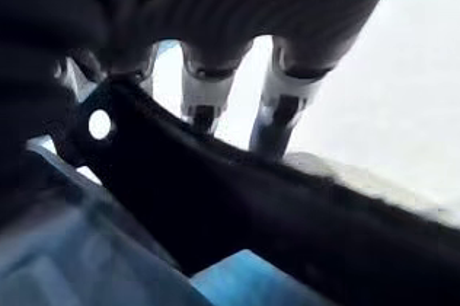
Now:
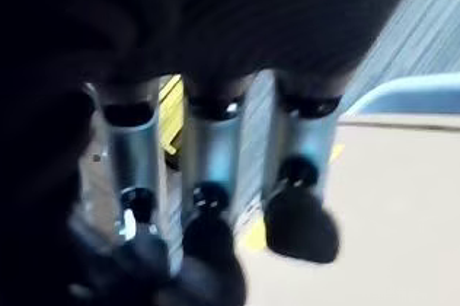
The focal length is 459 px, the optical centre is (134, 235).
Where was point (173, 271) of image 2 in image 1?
moved
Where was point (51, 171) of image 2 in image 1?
on the gripper
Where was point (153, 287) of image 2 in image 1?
moved
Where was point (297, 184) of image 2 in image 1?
moved
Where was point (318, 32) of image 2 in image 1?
on the gripper
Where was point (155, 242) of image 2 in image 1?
moved
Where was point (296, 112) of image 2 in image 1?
on the gripper
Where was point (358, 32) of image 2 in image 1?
on the gripper
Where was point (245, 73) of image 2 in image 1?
on the gripper
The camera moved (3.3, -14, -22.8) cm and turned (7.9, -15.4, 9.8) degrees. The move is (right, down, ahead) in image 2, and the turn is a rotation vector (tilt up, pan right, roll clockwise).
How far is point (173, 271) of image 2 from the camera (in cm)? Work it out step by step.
Same point in image 1: it moved, so can't triangulate
Depth by eye ≈ 14.0 cm
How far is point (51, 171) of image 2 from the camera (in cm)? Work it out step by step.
Same point in image 1: it moves with the camera, so can't triangulate
Depth by eye ≈ 6.9 cm
